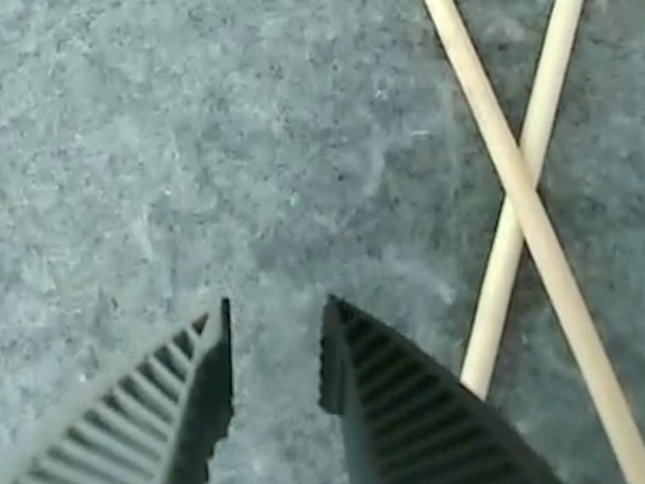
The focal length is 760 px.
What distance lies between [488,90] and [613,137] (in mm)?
29

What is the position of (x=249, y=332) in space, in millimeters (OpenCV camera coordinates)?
(-16, 20, 169)

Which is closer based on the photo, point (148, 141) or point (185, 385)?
point (185, 385)

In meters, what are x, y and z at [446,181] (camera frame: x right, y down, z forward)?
(0.027, -0.013, 0.170)

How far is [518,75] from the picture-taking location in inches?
6.79

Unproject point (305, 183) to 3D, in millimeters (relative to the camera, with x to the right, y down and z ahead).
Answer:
(-4, -13, 173)

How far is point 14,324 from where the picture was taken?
17.4 centimetres

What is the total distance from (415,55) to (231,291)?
68mm

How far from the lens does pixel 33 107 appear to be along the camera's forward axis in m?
0.18

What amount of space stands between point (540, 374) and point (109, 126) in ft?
0.37

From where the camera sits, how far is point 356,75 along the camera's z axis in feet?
0.57

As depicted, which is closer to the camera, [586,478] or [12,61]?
[586,478]

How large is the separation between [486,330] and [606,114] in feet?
0.18

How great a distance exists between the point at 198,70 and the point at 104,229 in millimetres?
43

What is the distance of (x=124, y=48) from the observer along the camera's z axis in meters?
0.18

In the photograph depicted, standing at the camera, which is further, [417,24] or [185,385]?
[417,24]

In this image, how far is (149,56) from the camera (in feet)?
0.59

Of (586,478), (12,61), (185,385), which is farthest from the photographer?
(12,61)

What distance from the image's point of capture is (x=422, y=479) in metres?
0.09

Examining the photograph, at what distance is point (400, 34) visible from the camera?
6.90 inches

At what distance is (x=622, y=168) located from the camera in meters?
0.17

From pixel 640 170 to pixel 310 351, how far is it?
81 millimetres

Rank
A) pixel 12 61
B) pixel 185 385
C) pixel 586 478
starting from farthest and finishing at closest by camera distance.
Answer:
pixel 12 61, pixel 586 478, pixel 185 385
